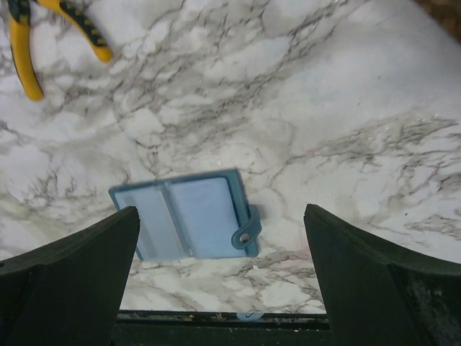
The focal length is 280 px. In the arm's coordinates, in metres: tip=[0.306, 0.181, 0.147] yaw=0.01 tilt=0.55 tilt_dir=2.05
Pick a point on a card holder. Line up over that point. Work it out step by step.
Card holder: at (199, 216)
Spot straight below the gripper: (262, 145)
Error right in the image ~ -0.063 m
Error up in the image ~ -0.079 m
Image right, in the arm's axes = (cos(yaw), sin(yaw)) = (cos(0.01), sin(0.01)) = (1.000, 0.010)
Image up, in the arm's axes = (-sin(yaw), cos(yaw)) = (-0.010, 1.000)
Move = error right * image right + error up * image up = -0.063 * (1.000, 0.010) + (-0.079) * (-0.010, 1.000) = (-0.062, -0.080) m
Target = tip + move = (0.306, 0.181) + (-0.062, -0.080) = (0.244, 0.101) m
Length of the move = sqrt((-0.062)**2 + (-0.080)**2) = 0.101 m
Lined up before moving (within 0.02 m)? 0.101 >= 0.02, so no
